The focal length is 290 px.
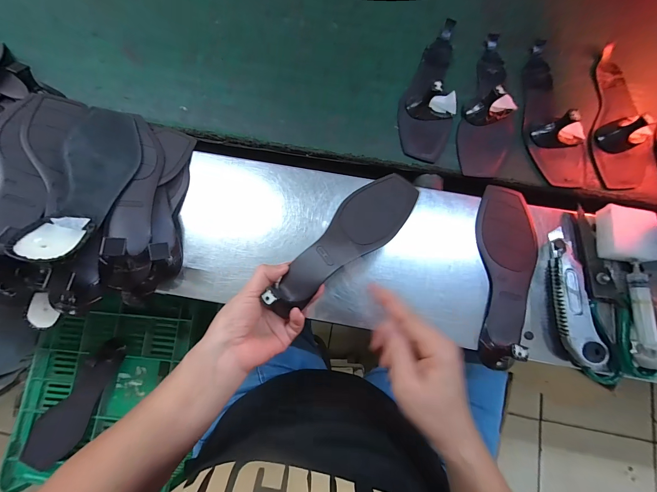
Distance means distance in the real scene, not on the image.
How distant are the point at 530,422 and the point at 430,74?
127.0 cm

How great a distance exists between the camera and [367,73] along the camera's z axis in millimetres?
456

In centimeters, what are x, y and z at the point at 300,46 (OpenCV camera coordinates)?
(-4.5, -31.8, 46.3)

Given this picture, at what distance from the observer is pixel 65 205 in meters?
0.32

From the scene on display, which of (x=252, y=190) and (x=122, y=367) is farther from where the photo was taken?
(x=122, y=367)

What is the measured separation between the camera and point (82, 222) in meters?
0.31

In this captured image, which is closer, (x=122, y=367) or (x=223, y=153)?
(x=223, y=153)

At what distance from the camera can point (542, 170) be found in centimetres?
42.6

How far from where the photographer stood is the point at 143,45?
1.507ft

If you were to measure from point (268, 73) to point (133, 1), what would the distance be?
0.27m

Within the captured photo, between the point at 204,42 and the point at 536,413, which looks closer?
the point at 204,42

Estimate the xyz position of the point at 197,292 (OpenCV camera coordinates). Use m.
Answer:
(-0.168, 0.060, 0.376)

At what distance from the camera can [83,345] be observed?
1.865 ft

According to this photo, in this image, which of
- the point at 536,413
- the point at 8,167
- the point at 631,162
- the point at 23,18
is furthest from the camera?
the point at 536,413

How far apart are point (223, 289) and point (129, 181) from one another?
0.570 ft

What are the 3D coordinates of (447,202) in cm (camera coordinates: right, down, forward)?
(16.1, -5.8, 39.8)

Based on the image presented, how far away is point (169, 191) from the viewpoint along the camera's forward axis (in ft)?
1.24

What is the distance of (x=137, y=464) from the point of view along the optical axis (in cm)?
25.2

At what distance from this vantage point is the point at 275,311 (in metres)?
0.34

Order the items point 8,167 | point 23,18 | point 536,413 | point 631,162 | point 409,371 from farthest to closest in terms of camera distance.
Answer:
point 536,413, point 23,18, point 631,162, point 8,167, point 409,371

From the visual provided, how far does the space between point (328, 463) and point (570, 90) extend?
24.66 inches

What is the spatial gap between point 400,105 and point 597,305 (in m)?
0.37

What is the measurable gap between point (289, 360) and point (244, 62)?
1.564 feet
